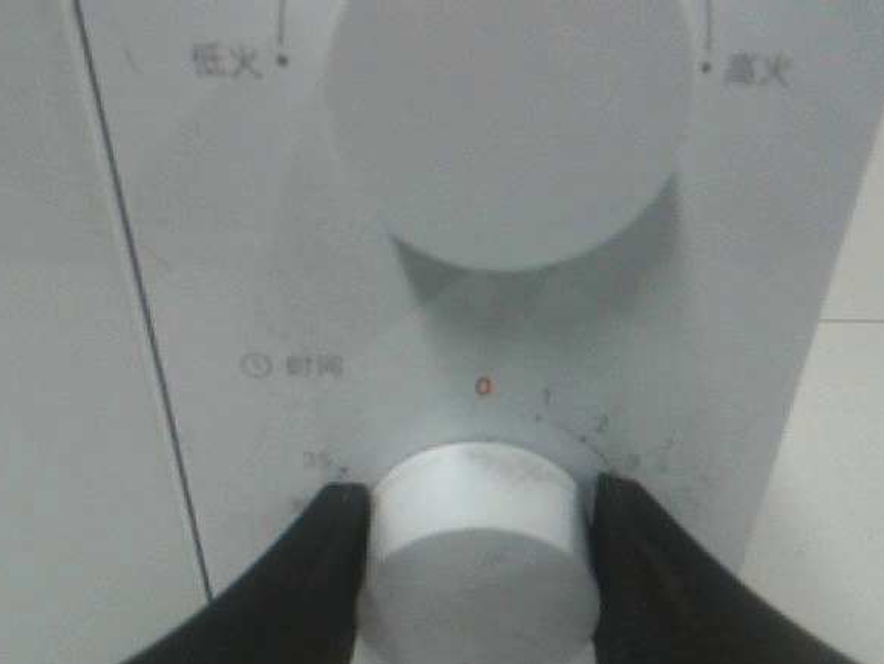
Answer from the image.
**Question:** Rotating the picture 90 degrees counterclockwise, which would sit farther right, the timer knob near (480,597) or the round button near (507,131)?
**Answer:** the timer knob

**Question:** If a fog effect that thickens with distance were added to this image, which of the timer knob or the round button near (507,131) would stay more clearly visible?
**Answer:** the round button

